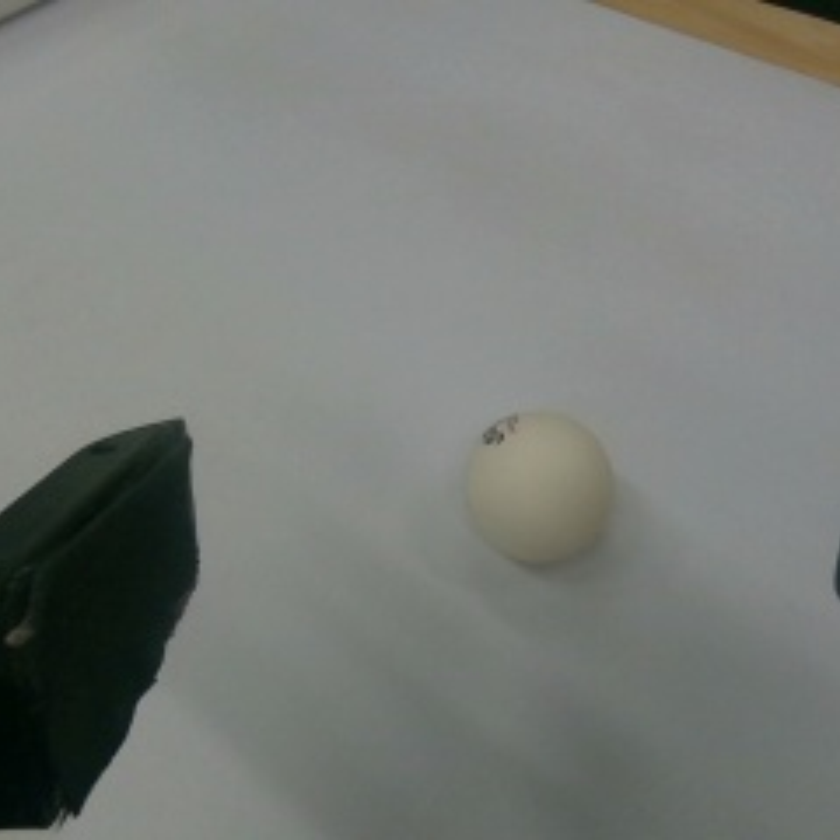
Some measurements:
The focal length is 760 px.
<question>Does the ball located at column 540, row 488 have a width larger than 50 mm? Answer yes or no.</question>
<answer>no</answer>
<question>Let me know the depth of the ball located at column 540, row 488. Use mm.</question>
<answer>188 mm, roughly.</answer>
